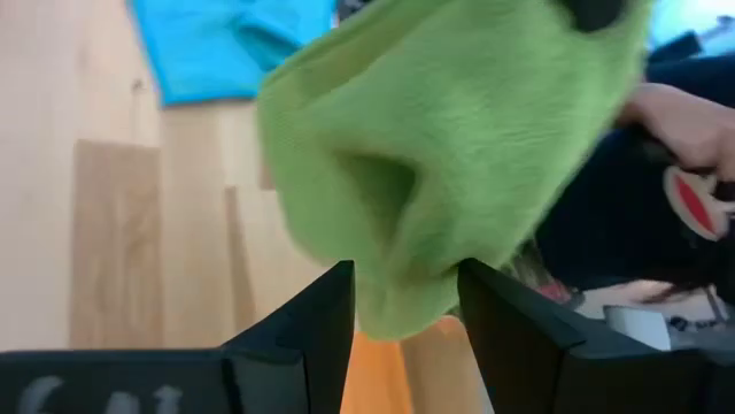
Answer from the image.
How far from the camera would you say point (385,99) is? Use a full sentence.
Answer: Relative to the camera, point (385,99) sits at a depth of 9.4 cm.
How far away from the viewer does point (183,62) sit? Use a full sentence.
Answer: Point (183,62) has a depth from the camera of 29.1 cm.
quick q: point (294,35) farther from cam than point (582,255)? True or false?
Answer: false
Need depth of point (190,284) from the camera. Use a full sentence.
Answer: Seen from the camera, point (190,284) lies at a depth of 24.5 cm.
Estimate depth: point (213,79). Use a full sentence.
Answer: The estimated depth of point (213,79) from the camera is 30.0 cm.
